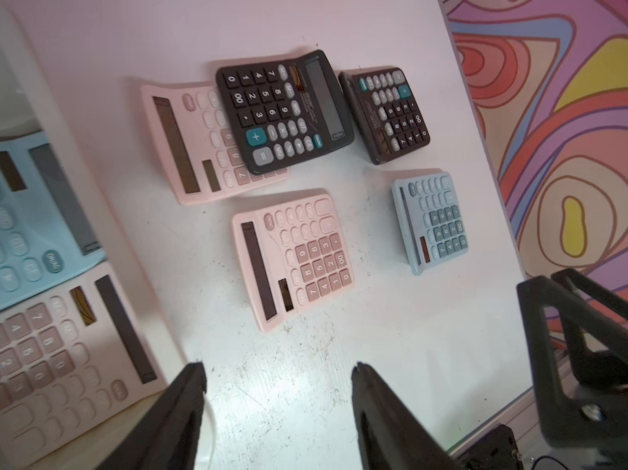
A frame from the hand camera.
(1) quick one: does the black calculator at pixel [285, 110] move right or left to get to the boxed pink calculator at pixel [52, 357]?
Solution: left
(2) If the black calculator at pixel [285, 110] is your reference, is the boxed pink calculator at pixel [52, 357] up or down in this image?
Solution: down
